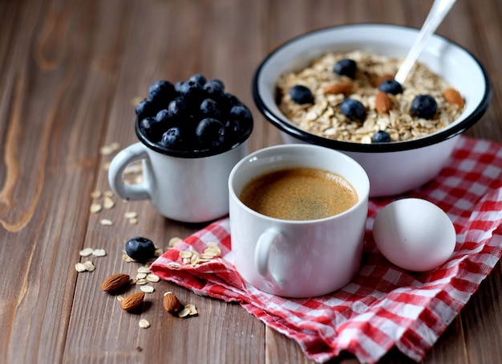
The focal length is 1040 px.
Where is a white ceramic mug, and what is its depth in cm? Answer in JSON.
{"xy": [297, 240], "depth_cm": 61.5}
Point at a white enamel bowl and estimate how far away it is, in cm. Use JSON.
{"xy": [387, 156], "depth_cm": 70.2}
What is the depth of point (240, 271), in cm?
65.9
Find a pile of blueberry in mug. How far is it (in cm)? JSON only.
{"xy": [192, 116], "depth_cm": 67.9}
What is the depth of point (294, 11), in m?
0.980
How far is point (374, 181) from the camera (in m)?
0.718
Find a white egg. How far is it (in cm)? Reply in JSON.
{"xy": [414, 235], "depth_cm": 63.6}
